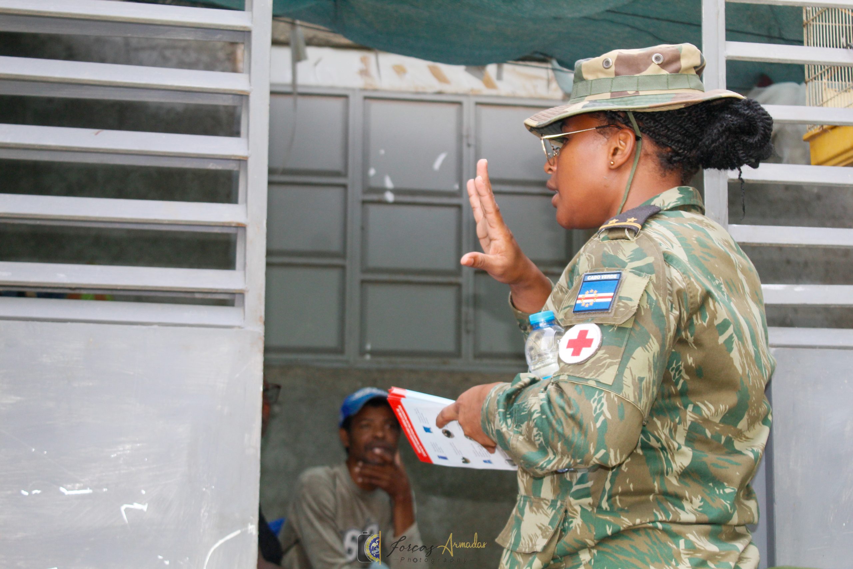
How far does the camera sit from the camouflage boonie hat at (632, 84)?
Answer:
1.80 meters
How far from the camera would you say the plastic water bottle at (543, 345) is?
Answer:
1.81 meters
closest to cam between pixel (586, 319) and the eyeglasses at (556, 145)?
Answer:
Pixel (586, 319)
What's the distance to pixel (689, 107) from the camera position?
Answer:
1.80 meters
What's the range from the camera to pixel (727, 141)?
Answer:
1.77 meters
